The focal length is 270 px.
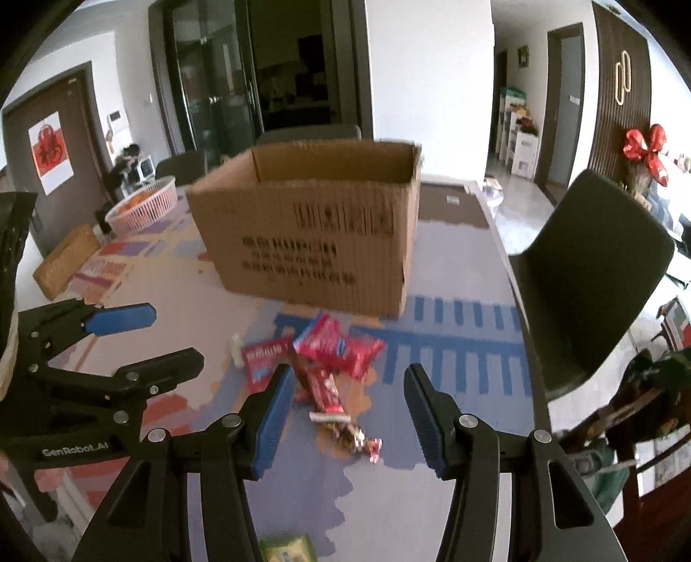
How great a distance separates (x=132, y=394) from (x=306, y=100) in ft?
11.215

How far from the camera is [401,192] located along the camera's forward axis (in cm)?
17.5

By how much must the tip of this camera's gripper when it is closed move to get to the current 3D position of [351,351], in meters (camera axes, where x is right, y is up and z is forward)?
(0.000, -0.009, 0.098)

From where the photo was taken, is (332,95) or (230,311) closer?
(230,311)

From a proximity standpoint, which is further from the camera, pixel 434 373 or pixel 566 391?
pixel 566 391

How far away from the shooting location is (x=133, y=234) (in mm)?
540

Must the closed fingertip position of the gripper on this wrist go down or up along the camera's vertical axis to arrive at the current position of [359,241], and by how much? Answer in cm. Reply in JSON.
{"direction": "up", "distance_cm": 8.3}

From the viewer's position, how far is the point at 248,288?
0.315 m

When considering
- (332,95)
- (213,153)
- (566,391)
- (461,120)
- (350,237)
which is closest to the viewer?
(350,237)

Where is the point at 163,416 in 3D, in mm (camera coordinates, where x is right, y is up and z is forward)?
(-195, -124, 208)

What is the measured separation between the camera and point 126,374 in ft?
0.296

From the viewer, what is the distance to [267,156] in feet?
1.057

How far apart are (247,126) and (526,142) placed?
120.66 inches

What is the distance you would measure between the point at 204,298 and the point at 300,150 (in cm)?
23.7

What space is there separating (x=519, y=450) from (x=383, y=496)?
14.9 centimetres

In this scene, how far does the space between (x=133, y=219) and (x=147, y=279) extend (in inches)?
11.99

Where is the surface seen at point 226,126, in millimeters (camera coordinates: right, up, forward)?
(-860, 1189, 1429)

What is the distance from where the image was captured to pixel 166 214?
1.956 ft

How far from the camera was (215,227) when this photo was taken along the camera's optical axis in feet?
0.818

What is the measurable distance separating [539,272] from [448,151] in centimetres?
87.1

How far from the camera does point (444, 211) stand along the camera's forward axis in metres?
0.452

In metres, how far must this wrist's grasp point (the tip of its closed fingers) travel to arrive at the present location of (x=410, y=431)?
0.112

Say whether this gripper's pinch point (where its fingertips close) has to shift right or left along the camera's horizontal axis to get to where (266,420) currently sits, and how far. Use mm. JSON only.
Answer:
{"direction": "left", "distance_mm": 27}

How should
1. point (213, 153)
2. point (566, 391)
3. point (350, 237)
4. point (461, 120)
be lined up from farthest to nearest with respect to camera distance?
point (213, 153)
point (461, 120)
point (566, 391)
point (350, 237)

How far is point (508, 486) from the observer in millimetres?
147

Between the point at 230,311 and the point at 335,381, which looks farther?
the point at 230,311

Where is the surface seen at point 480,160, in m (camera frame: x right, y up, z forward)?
(0.677, 0.712, 1.127)
